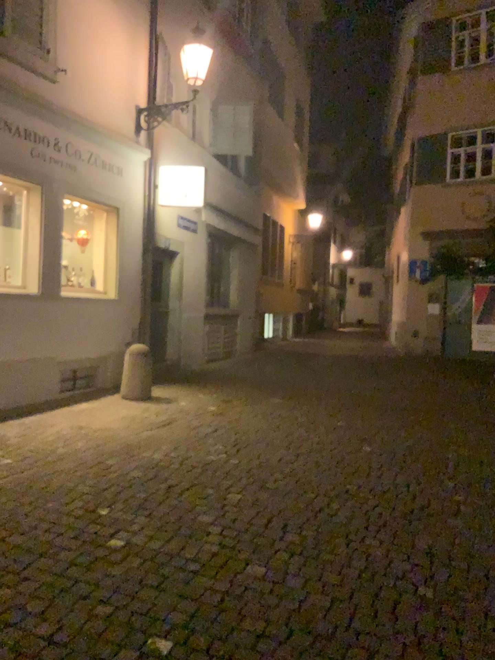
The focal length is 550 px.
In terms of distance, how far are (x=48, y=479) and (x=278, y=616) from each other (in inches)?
84.1

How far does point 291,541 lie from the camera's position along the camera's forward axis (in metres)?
3.32

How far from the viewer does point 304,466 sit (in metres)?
4.72

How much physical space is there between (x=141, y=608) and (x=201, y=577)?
39 centimetres

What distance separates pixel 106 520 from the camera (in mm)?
3414

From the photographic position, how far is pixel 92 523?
3.37 m

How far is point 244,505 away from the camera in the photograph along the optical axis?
12.5 feet

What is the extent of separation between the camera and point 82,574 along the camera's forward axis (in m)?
2.80

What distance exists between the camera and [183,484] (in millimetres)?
4102

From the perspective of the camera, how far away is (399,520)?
12.3ft

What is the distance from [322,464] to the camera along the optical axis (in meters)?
4.82

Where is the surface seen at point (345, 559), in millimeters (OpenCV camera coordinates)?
(560, 1340, 3137)

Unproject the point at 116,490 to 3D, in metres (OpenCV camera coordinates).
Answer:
(-0.92, 1.18, 3.90)

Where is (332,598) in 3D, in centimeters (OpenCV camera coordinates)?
(43, 137, 275)

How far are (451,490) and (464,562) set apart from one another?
3.90 ft
